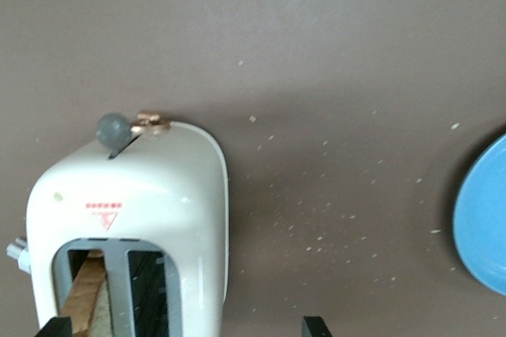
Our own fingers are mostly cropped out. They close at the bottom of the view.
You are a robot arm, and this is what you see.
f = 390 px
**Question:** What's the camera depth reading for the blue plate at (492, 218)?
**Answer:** ~39.1 centimetres

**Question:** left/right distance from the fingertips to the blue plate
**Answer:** Right 29.3 centimetres

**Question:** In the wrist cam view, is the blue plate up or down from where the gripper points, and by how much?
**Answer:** Up 0.1 centimetres

